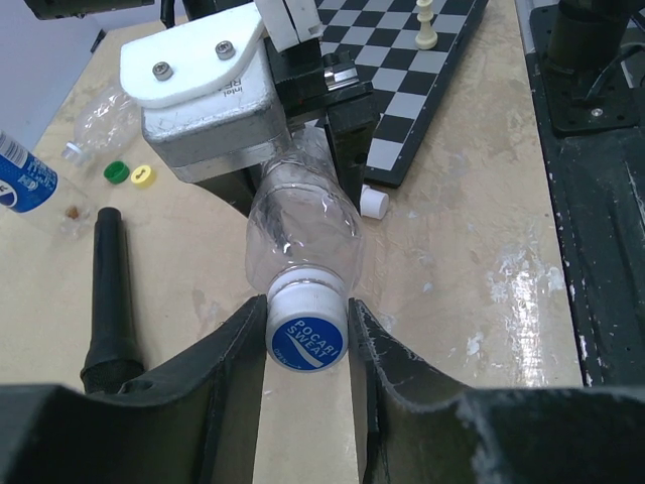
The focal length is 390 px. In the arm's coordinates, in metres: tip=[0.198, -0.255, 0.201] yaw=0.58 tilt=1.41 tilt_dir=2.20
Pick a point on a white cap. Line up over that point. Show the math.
White cap: pixel (307, 312)
Where the gripper would land: (307, 310)
Offset right in the image ≈ 0.005 m
Offset up in the image ≈ -0.007 m
Image right, in the arm's axes = (cos(yaw), sin(yaw)) = (cos(0.58), sin(0.58)) = (0.836, 0.548)
Image up, in the arm's axes = (-sin(yaw), cos(yaw)) = (-0.548, 0.836)
Move = offset right × image right + offset up × image up = 0.005 × (0.836, 0.548) + (-0.007) × (-0.548, 0.836) = (0.008, -0.003) m
Target = tip + move = (0.198, -0.255) + (0.008, -0.003) = (0.206, -0.258) m
Length of the move = √(0.008² + (-0.003)²) = 0.009 m
Lined up before moving (within 0.02 m)? 0.009 < 0.02, so yes
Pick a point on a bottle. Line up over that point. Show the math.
Bottle: pixel (303, 229)
Where the gripper would land: (307, 310)
Offset right in the image ≈ -0.001 m
Offset up in the image ≈ 0.034 m
Image right, in the arm's axes = (cos(yaw), sin(yaw)) = (cos(0.58), sin(0.58)) = (0.836, 0.548)
Image up, in the arm's axes = (-sin(yaw), cos(yaw)) = (-0.548, 0.836)
Move = offset right × image right + offset up × image up = -0.001 × (0.836, 0.548) + 0.034 × (-0.548, 0.836) = (-0.019, 0.028) m
Target = tip + move = (0.198, -0.255) + (-0.019, 0.028) = (0.179, -0.227) m
Length of the move = √((-0.019)² + 0.028²) = 0.034 m
Lined up before moving (within 0.02 m)? 0.034 ≥ 0.02, so no
